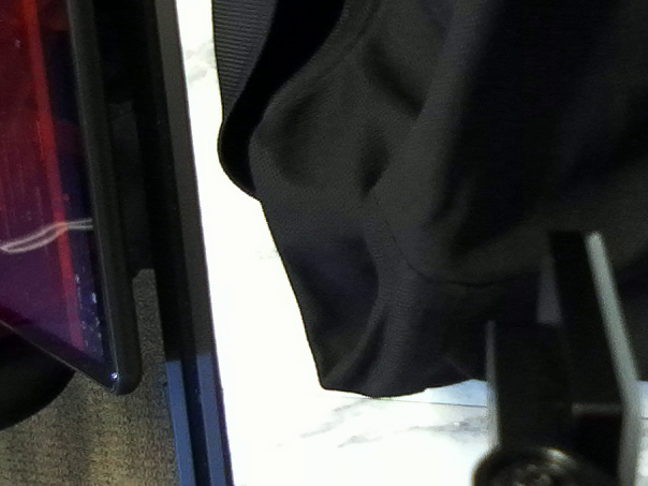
Operator: In this picture, how far from the camera is the point at [336, 460]? Reply in plain English.
Robot: The distance between the camera and the point at [336, 460] comes out to 0.353 m.
Operator: Estimate how far from the lens the point at [323, 289] is. Reply in plain English.
Robot: The picture puts the point at [323, 289] at a depth of 0.285 m.
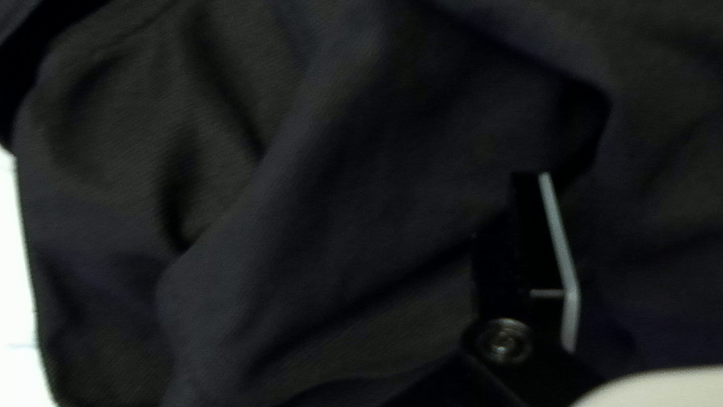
Operator: In this picture, how far from the camera is the point at [709, 81]? Reply in plain English.
Robot: The distance between the camera and the point at [709, 81] comes out to 0.137 m.
Operator: Estimate how far from the lens the point at [70, 169] is. Reply in plain English.
Robot: The picture puts the point at [70, 169] at a depth of 0.160 m.
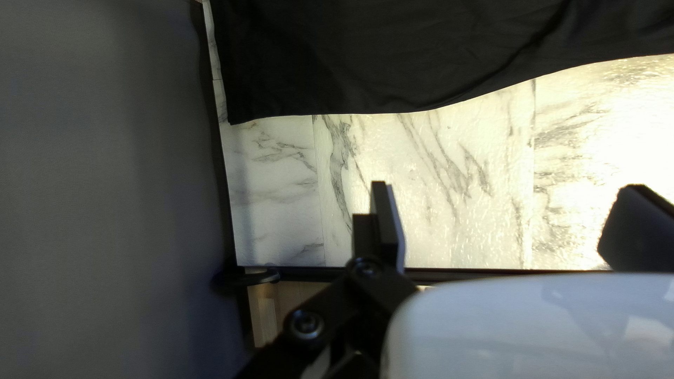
Operator: In this picture, how far from the camera is the point at [462, 121]? Reply in plain English.
Robot: The distance between the camera and the point at [462, 121] comes out to 0.523 m.
Operator: Estimate how far from the lens the point at [102, 65] is. Reply in plain English.
Robot: The picture puts the point at [102, 65] at a depth of 0.433 m.
